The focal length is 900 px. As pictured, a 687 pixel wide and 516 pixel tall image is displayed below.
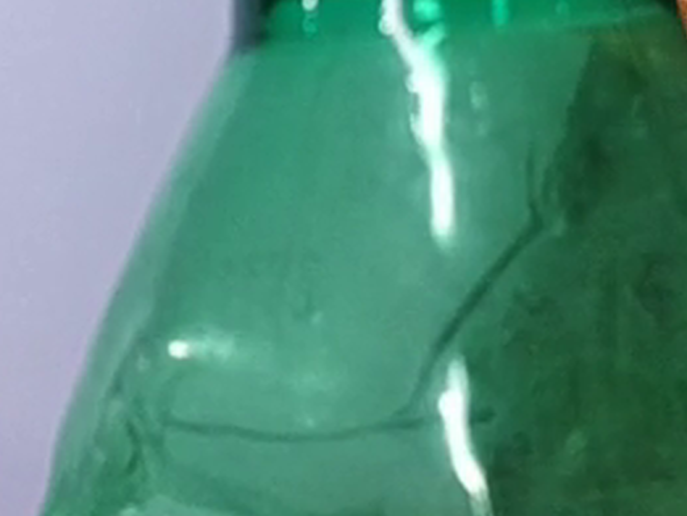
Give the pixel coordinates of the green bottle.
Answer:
[467,404]

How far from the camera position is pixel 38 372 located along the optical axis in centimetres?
58.0

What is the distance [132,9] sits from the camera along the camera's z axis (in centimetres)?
56.9

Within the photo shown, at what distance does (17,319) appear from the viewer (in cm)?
57.2

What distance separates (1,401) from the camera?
575 mm

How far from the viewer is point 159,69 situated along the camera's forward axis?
0.580 meters

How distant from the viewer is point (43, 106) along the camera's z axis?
561 millimetres
